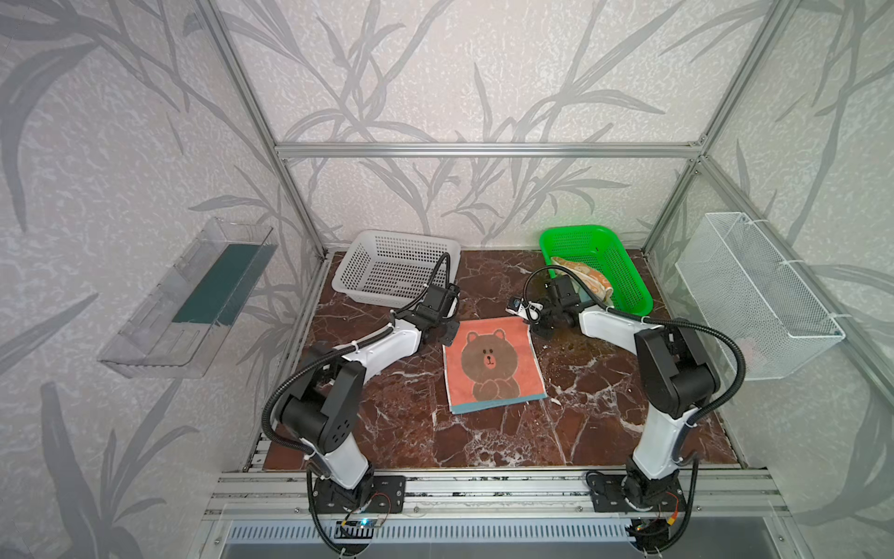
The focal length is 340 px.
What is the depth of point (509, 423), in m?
0.857
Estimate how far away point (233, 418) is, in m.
0.831
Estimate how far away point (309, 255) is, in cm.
122.2
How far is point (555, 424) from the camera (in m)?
0.858
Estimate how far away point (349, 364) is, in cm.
48.2
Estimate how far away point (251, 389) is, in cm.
89.7
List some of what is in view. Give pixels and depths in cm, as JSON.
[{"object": "aluminium frame rail", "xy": [282, 150], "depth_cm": 95.9}]
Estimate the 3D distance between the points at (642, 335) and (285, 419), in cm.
53.9
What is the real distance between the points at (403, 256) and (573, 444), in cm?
76.8
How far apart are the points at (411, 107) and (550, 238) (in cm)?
60.5
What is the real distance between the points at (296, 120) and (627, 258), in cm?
104.5
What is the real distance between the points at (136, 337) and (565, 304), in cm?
82.1
